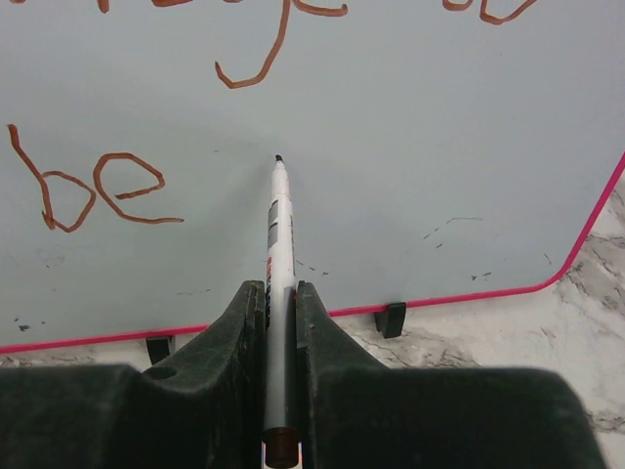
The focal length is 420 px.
In the real scene, the point at (261, 177) and the white marker near (277, 245) are separated by seven centimetres, point to point.
From the lens, the point at (363, 94) is about twenty centimetres away.
In this photo, of the white marker near (277, 245) and the point at (173, 253), the more distant one is the point at (173, 253).
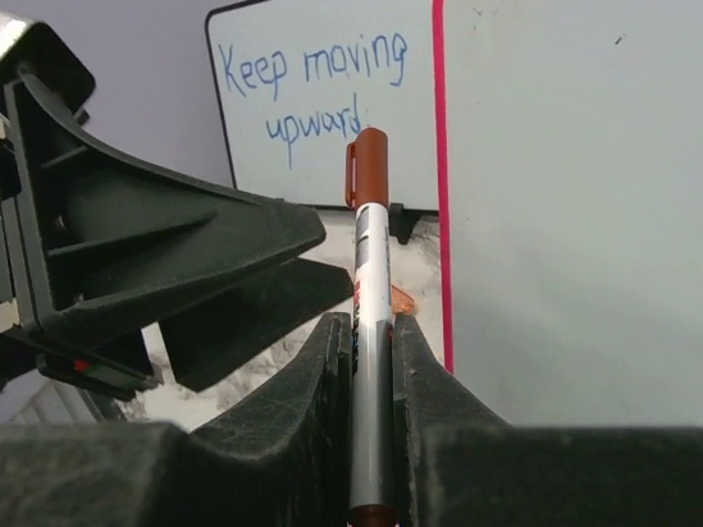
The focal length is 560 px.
In the real scene, the point at (471, 369) and the red-brown cap near (366, 165) are separated by seventeen centimetres, point to point.
From the lens, the point at (402, 381) is about nine centimetres away.
In this photo, of the white marker near (368, 291) and the red-brown cap near (366, 165), the more distant one is the red-brown cap.
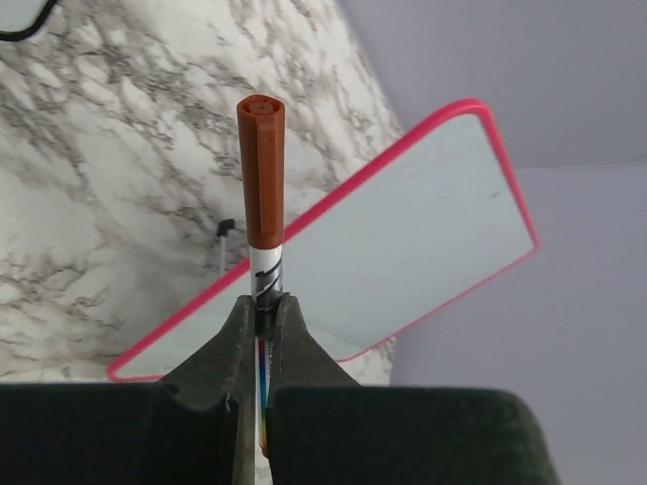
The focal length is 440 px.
In the real scene, the marker near (262, 172) and the point at (290, 194) are separated by forty-four centimetres, point to point.
From the lens, the marker near (262, 172) is about eleven centimetres away.
In this photo, of the point at (380, 22) and the point at (531, 361), the more distant one is the point at (531, 361).
